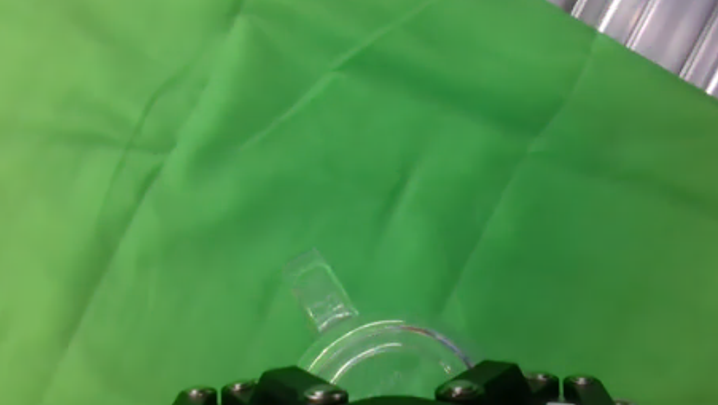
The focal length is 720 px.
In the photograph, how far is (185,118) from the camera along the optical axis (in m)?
0.39

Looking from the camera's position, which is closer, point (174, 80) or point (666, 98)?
point (174, 80)

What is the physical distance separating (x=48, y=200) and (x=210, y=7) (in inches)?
5.14

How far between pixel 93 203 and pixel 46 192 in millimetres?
23

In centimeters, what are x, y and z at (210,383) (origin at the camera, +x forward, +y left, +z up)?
(41.3, 8.2, -10.0)

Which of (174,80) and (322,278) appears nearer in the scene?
(174,80)

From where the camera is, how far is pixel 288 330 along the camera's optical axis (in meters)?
0.41

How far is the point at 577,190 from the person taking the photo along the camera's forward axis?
41.9 centimetres

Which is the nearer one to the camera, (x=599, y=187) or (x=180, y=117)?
(x=180, y=117)

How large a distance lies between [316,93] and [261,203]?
0.221ft

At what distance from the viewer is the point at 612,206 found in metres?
0.42

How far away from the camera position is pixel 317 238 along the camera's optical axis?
40.7cm

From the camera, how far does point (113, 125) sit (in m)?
0.38

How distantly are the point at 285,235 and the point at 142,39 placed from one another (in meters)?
0.13

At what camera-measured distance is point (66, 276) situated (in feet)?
1.29

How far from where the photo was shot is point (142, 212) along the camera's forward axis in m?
0.39

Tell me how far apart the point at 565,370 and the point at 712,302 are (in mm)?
103

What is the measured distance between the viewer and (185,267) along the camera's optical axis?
0.40 metres

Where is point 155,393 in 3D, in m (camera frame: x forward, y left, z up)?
(0.410, 0.112, -0.104)

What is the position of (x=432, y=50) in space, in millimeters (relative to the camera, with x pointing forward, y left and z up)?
(395, -41, 84)

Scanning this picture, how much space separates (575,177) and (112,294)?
0.27m
